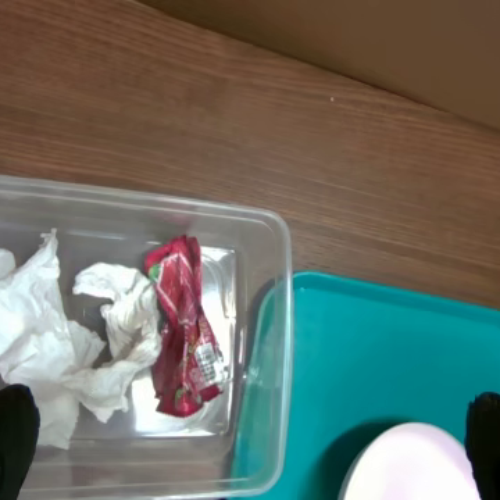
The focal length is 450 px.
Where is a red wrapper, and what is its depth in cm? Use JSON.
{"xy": [189, 367], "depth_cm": 34.4}
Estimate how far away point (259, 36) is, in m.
0.439
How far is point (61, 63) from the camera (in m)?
0.395
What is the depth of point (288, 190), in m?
0.437
